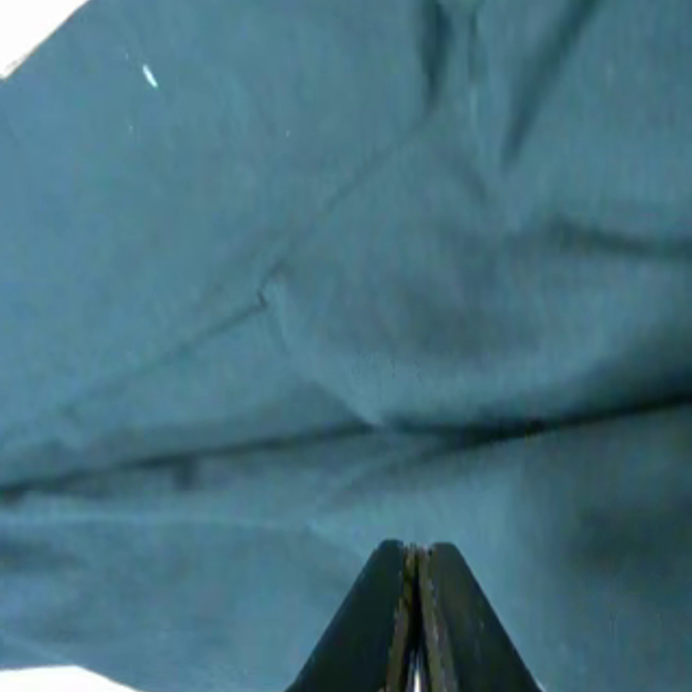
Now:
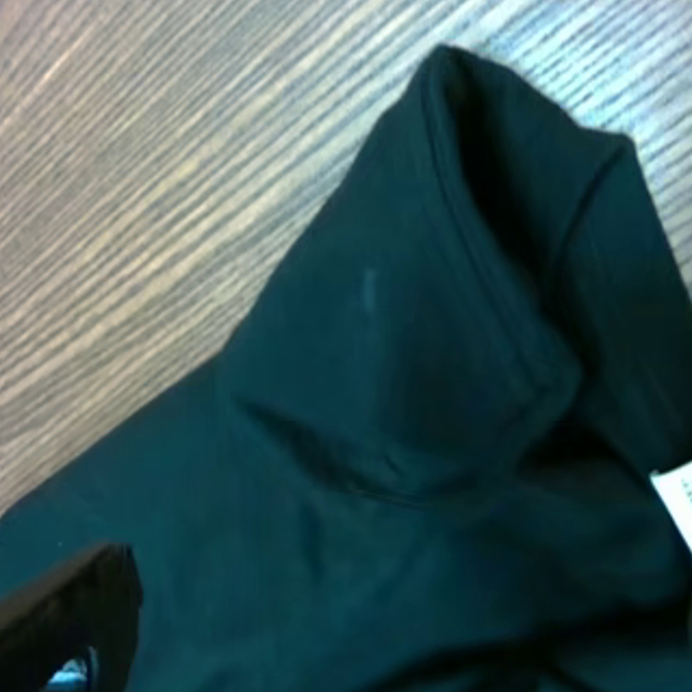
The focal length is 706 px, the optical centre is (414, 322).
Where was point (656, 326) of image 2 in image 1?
out of view
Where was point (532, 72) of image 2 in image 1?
out of view
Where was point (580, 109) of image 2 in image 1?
out of view
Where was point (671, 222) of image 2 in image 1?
out of view
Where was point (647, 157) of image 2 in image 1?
out of view
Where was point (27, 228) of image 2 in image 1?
out of view
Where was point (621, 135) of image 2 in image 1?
out of view
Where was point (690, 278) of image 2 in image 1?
out of view
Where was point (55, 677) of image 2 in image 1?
on the gripper
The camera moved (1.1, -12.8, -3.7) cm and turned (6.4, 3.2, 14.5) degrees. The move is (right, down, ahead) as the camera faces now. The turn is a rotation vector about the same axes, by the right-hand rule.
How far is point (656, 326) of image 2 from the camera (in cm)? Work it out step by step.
Same point in image 1: out of view, so can't triangulate
Estimated depth ≈ 18.3 cm
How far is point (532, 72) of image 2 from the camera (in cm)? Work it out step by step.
Same point in image 1: out of view, so can't triangulate
Estimated depth ≈ 18.7 cm
